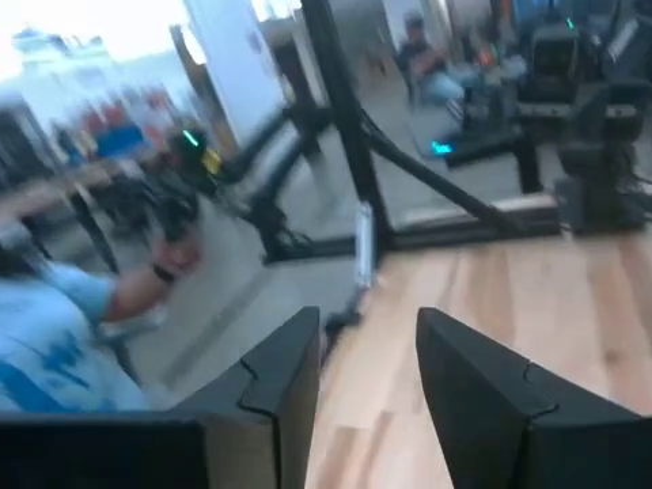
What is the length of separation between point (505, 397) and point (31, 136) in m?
3.854

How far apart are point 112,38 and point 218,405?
431.2cm

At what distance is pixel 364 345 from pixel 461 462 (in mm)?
535

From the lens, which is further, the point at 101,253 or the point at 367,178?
the point at 101,253

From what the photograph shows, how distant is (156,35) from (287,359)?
4324 mm

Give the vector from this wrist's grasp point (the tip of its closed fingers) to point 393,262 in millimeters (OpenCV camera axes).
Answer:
(110, 14, 685)

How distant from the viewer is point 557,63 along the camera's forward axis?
0.489m

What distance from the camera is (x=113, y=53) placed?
11.986ft

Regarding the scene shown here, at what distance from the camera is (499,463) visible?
6.6 centimetres

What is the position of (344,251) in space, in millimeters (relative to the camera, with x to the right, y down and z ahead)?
(37, 15, 879)

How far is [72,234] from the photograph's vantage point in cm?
329.1

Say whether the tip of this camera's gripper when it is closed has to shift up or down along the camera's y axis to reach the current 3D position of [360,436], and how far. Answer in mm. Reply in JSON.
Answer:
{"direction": "down", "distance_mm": 184}

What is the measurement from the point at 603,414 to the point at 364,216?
2.405 feet

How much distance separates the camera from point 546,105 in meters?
0.499

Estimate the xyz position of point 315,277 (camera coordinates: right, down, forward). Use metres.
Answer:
(-0.019, 0.063, 0.839)

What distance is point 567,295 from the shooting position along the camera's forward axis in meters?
0.568

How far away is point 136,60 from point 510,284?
397.4 centimetres

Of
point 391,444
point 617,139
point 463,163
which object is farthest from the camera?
point 463,163

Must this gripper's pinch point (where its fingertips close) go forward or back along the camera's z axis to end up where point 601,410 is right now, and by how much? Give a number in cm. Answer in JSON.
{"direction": "back", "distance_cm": 5.0}

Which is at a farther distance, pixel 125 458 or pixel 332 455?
pixel 332 455

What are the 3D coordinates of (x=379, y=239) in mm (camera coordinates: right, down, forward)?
(99, -9, 819)

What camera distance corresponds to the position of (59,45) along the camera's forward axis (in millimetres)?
3468

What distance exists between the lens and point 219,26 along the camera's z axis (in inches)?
138.76

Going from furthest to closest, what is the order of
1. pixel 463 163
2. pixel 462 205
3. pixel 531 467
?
pixel 463 163, pixel 462 205, pixel 531 467

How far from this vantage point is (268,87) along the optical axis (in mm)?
3649

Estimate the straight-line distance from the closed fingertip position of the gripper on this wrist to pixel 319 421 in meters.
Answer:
0.433

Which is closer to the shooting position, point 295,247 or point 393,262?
point 393,262
